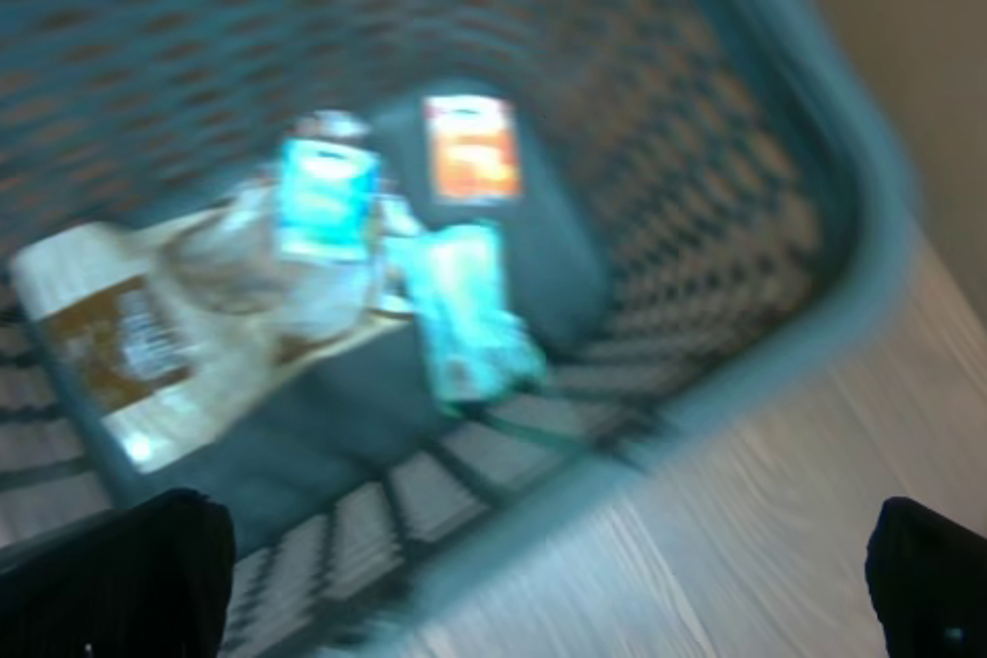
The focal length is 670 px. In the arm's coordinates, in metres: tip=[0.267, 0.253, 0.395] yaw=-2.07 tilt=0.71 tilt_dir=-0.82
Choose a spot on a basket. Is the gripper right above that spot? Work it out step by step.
Basket: at (116, 46)
Where the gripper would land: (399, 453)
Offset right in the picture: about -0.145 m
Offset up in the picture: about 0.185 m
Picture right, in the arm's axes = (cos(yaw), sin(yaw)) = (cos(-2.07), sin(-2.07)) = (-0.479, -0.878)
Picture up, in the arm's axes = (-sin(yaw), cos(yaw)) = (0.878, -0.479)
Move = offset right * picture right + offset up * picture up = -0.145 * (-0.479, -0.878) + 0.185 * (0.878, -0.479) = (0.232, 0.039) m
Target = tip + move = (0.267, 0.253) + (0.232, 0.039) = (0.499, 0.292) m
Distance to move = sqrt(0.232^2 + 0.039^2) = 0.235 m
Lined up (within 0.02 m)? 0.235 >= 0.02, so no
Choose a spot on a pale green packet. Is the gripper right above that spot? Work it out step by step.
Pale green packet: at (485, 356)
Where the gripper would land: (399, 453)
Offset right in the picture: about 0.052 m
Offset up in the picture: about 0.065 m
Picture right, in the arm's axes = (cos(yaw), sin(yaw)) = (cos(-2.07), sin(-2.07)) = (-0.479, -0.878)
Picture up, in the arm's axes = (-sin(yaw), cos(yaw)) = (0.878, -0.479)
Move = offset right * picture right + offset up * picture up = 0.052 * (-0.479, -0.878) + 0.065 * (0.878, -0.479) = (0.032, -0.077) m
Target = tip + move = (0.267, 0.253) + (0.032, -0.077) = (0.299, 0.176) m
Distance to move = sqrt(0.032^2 + (-0.077)^2) = 0.083 m
Lined up (within 0.02 m)? 0.083 >= 0.02, so no
